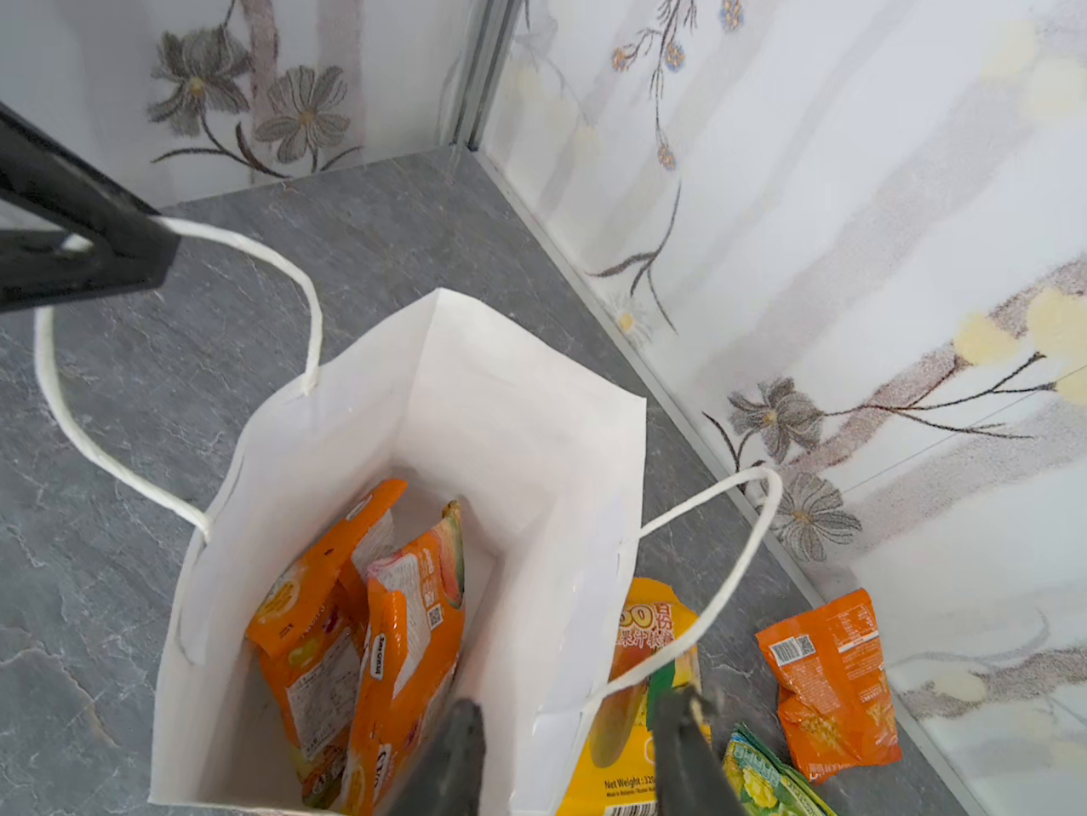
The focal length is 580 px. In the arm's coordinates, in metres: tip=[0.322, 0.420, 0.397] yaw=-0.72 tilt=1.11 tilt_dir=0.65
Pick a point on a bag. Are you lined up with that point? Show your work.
Bag: pixel (450, 405)
Going straight down, the gripper lands at: (354, 810)
Offset right in the image ≈ -0.003 m
Offset up in the image ≈ 0.162 m
Image right, in the arm's axes = (cos(yaw), sin(yaw)) = (cos(-0.72), sin(-0.72)) = (0.752, -0.659)
Image up, in the arm's axes = (-sin(yaw), cos(yaw)) = (0.659, 0.752)
Move = offset right × image right + offset up × image up = -0.003 × (0.752, -0.659) + 0.162 × (0.659, 0.752) = (0.105, 0.124) m
Target = tip + move = (0.322, 0.420) + (0.105, 0.124) = (0.427, 0.544) m
Distance to move = √(0.105² + 0.124²) = 0.162 m
Lined up (within 0.02 m)? 0.162 ≥ 0.02, so no
